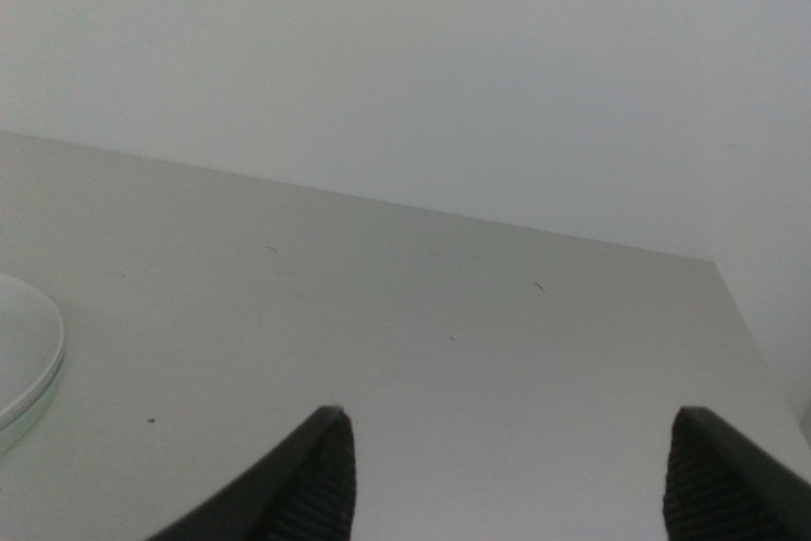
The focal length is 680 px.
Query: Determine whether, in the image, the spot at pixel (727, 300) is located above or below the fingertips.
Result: above
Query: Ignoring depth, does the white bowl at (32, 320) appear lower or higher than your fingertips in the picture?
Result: higher
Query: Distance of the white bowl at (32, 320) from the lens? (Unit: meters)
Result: 0.377
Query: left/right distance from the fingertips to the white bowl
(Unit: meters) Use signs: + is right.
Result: -0.254
